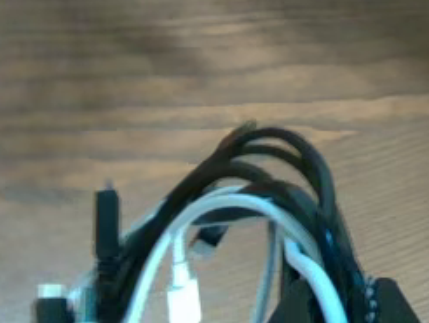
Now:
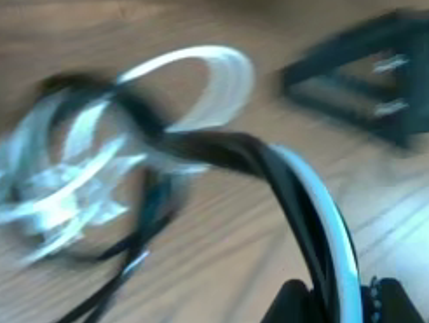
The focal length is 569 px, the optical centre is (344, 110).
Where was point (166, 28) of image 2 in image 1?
[339, 154]
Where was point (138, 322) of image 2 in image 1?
out of view
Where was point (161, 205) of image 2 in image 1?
out of view
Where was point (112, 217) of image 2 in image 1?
out of view
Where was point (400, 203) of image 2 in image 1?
out of view
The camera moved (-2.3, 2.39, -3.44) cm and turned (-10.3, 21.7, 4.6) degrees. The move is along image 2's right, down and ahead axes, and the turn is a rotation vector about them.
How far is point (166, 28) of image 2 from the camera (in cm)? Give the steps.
Same point in image 1: (339, 154)
Lens distortion: small
Corrected for the turn = (339, 154) rotated by (10.3, -21.7, -4.6) degrees = (111, 59)
Parallax in x = 111 - 166 = -55 px
Pixels from centre = 111 - 344 = -233 px
Depth = (focal length * move right - pixels from centre * move ahead) / parallax = (569 * (-2.3) - (-233) * (-3.44)) / (-55) = (-1308.7 - 801.52) / (-55) = -2110.22 / (-55) = 38.4 cm
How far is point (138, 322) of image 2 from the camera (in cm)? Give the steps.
Same point in image 1: out of view, so can't triangulate
Depth ≈ 34.3 cm
